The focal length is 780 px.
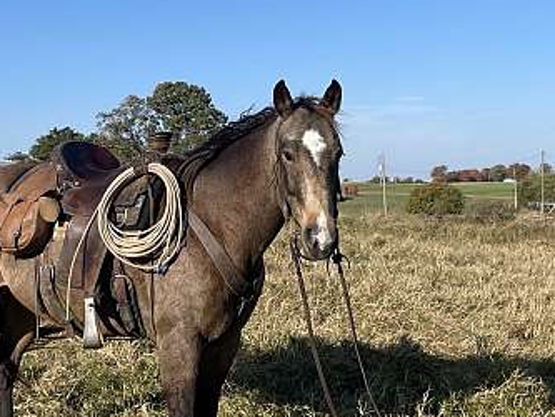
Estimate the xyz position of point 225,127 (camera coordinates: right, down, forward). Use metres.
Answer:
(-0.30, -0.46, 4.40)

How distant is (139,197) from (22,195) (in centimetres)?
109

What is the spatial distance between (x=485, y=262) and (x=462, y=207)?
17.0 m

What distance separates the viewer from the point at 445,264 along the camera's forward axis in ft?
40.8

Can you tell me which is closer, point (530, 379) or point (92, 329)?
point (92, 329)

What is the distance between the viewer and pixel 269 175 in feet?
13.1

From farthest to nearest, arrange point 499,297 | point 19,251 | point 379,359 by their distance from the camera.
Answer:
1. point 499,297
2. point 379,359
3. point 19,251

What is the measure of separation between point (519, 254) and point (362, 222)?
595 centimetres

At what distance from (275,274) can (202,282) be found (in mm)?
7161

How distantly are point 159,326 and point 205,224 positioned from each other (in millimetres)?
589

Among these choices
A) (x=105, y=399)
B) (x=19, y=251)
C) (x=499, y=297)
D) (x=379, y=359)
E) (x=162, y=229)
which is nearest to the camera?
(x=162, y=229)

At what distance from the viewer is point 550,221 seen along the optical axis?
24.9 metres

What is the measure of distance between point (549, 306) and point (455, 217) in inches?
535

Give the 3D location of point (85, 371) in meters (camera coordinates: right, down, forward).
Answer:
(-1.65, 1.40, 6.65)

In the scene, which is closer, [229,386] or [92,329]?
[92,329]

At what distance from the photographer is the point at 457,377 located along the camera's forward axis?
6688mm

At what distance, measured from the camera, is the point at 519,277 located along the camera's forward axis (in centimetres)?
1128

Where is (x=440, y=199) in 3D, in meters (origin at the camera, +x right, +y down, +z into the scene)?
(5.98, -0.35, 29.03)

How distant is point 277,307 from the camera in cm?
897

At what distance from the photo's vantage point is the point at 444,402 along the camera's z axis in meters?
5.91

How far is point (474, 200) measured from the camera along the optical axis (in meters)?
37.0

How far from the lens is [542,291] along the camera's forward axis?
1005 cm

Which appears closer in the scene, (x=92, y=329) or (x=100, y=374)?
(x=92, y=329)
